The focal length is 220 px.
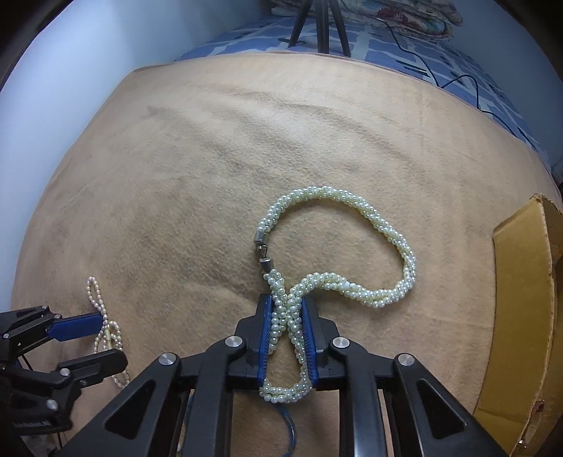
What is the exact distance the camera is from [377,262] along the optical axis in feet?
0.396

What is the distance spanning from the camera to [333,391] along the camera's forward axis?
9.7 cm

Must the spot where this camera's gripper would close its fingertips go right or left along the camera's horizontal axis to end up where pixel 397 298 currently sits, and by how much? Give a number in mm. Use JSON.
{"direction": "right", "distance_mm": 65}

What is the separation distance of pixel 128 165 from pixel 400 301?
10.46 inches

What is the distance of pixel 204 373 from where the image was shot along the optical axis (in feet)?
0.198

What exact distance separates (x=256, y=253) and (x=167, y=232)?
0.069m

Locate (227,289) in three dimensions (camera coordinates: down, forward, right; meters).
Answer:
(0.026, 0.122, -0.032)

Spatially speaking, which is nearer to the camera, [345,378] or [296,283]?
[345,378]

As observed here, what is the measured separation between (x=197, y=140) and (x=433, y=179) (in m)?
0.207

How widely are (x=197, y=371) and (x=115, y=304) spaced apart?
0.110 metres

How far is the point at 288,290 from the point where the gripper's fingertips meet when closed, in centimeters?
1.5

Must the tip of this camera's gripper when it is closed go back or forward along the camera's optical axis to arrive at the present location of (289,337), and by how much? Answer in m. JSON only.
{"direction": "back", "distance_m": 0.022}

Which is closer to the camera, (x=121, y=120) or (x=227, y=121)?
(x=227, y=121)

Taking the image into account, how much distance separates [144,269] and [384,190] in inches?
7.03

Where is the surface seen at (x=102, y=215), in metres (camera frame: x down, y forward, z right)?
(-0.028, 0.154, -0.173)

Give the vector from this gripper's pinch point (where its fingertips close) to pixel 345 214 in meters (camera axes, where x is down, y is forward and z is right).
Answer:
(-0.056, 0.004, 0.039)

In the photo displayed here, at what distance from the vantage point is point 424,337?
0.332 ft

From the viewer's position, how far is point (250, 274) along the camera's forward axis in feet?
0.409

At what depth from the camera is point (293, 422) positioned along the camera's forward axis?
0.091 metres

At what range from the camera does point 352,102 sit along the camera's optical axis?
0.177 metres

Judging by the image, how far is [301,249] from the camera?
0.418 ft

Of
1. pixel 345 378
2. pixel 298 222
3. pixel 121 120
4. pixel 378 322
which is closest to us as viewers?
pixel 345 378

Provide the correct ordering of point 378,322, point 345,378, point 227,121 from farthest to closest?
point 227,121
point 378,322
point 345,378

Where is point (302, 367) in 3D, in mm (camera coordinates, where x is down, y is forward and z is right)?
(65, 102, 10)

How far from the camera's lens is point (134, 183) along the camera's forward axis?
0.162m

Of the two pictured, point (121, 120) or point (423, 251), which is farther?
point (121, 120)

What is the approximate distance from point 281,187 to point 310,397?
132 mm
